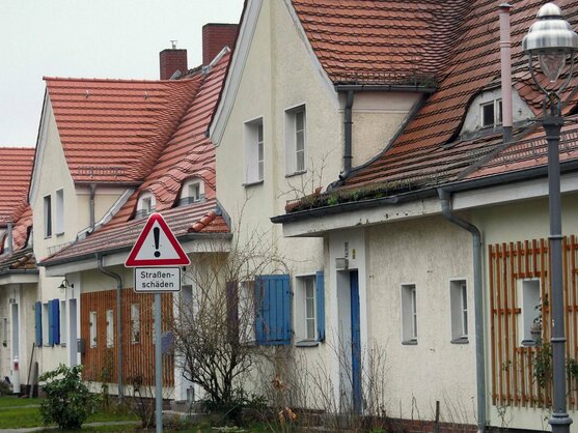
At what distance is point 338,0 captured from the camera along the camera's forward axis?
79.1 ft

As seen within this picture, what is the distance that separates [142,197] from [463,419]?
16.7 m

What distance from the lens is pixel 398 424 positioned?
20.0 m

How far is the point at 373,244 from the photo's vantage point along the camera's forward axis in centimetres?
2081

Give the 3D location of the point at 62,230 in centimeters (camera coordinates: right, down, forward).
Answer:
(-573, 35, 3731)

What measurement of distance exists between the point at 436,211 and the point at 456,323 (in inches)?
66.4

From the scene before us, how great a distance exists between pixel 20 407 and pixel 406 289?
1537 centimetres

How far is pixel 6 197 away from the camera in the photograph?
50.6 metres

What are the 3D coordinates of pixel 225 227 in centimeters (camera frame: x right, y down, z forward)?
(-112, 19, 2617)

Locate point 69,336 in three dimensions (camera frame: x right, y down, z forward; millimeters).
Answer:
(-5425, 2957, 36353)

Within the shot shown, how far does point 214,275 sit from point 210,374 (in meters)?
1.90

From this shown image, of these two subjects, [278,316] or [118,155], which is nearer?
[278,316]

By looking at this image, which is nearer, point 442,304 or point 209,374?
point 442,304

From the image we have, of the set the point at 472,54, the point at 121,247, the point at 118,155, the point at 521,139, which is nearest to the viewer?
the point at 521,139

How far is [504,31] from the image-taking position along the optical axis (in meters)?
19.3

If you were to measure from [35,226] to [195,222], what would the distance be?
14990 mm

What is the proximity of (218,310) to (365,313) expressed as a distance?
2.73 m

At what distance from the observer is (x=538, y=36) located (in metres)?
12.2

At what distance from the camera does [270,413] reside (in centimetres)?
2210

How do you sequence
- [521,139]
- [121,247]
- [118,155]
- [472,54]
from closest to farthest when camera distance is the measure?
[521,139] → [472,54] → [121,247] → [118,155]

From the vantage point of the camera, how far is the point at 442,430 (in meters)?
18.9

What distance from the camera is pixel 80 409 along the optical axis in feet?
80.1

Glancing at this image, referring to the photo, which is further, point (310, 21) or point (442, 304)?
point (310, 21)
